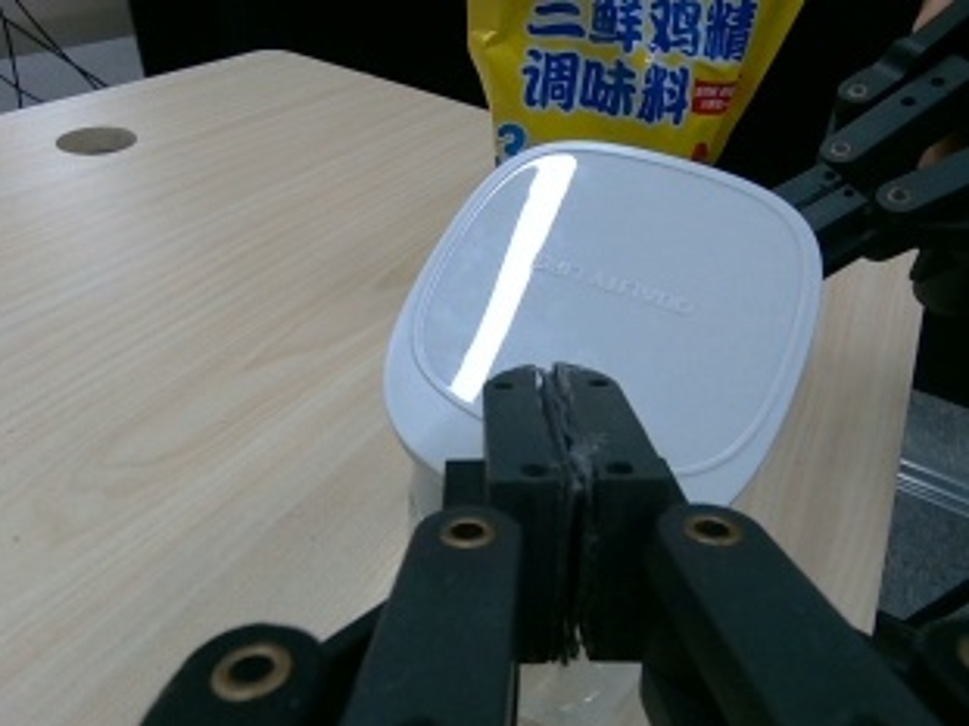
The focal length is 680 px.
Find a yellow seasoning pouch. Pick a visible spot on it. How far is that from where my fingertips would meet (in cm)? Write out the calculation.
Where the fingertips would meet: at (550, 419), depth ≈ 11.4 cm
Yellow seasoning pouch: at (618, 70), depth ≈ 26.0 cm
Forward = object depth - fingertip depth = 26.0 - 11.4 = 14.6 cm
Right of the fingertips ≈ 3.9 cm
Down from the fingertips ≈ -12.5 cm
Distance = sqrt(forward^2 + right^2 + down^2) = sqrt(14.6^2 + 3.9^2 + (-12.5)^2) = 19.6 cm
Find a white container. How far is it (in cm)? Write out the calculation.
Location: (621, 263)
Edge pixels: (394, 335), (817, 314)
Apparent size = sqrt((817 - 394)^2 + (335 - 314)^2) = 424 px
True size ≈ 8.0 cm
Distance from the camera = focal length * true size / apparent size = 680 * 8.0 / 424 = 12.8 cm
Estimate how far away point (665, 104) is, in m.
0.266
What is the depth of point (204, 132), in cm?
48.3
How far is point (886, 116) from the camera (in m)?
0.177
